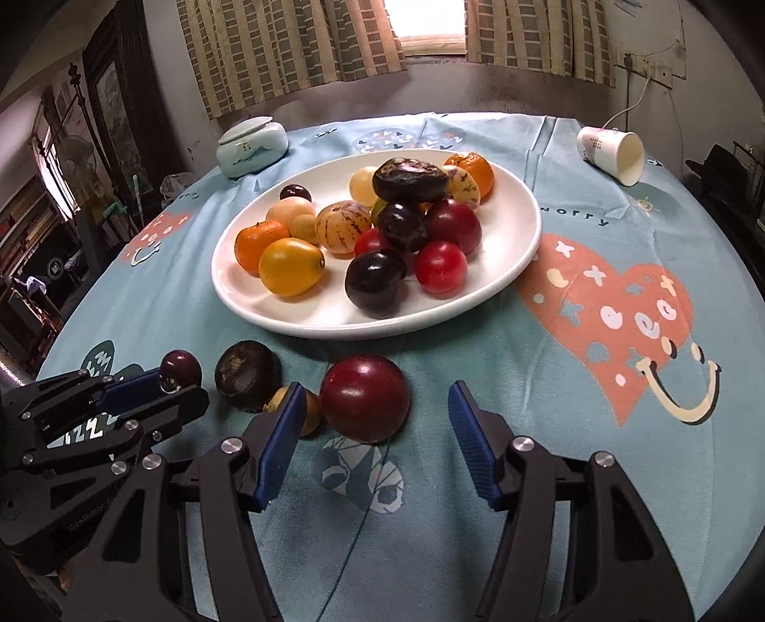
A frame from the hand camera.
Question: In the picture, if the red plum slid a little to the left, would the sideways gap between the red plum and the dark brown fruit at x=246, y=369 widen?
Answer: no

Question: When the red plum and the dark brown fruit at x=246, y=369 are slid together sideways, which edge of the dark brown fruit at x=246, y=369 makes contact, left or right?
Answer: right

